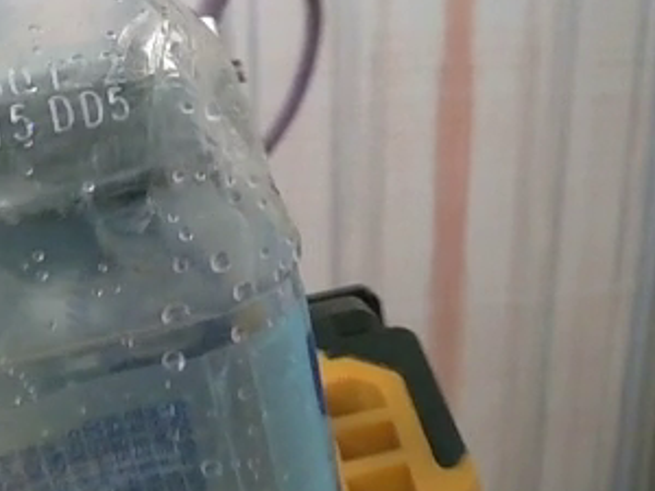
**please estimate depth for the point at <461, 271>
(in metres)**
0.869 metres

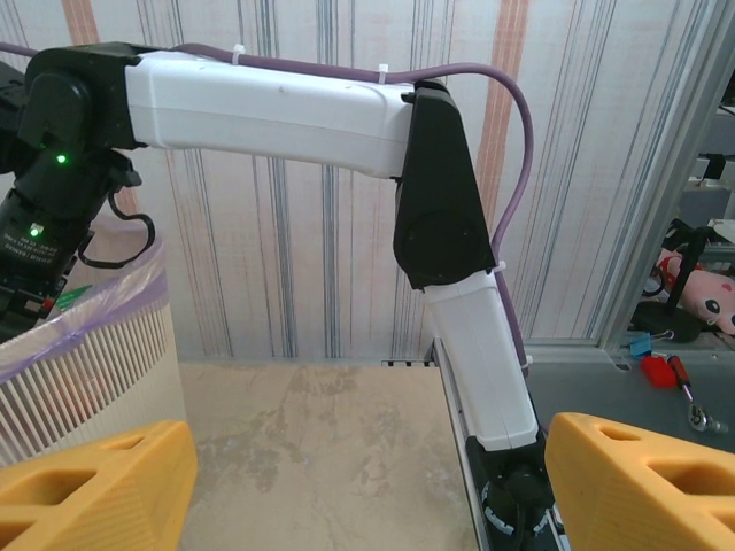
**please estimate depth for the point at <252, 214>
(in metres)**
0.664 metres

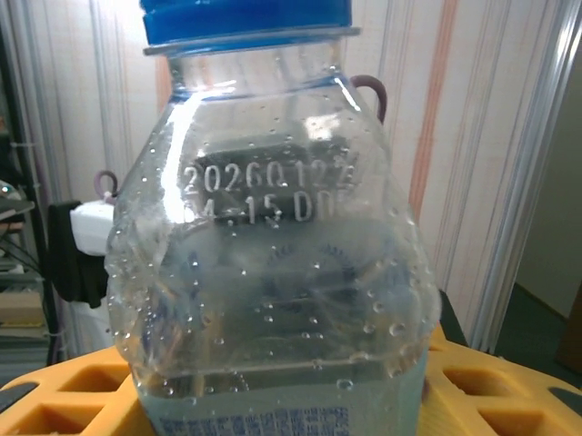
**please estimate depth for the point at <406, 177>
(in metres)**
0.769 metres

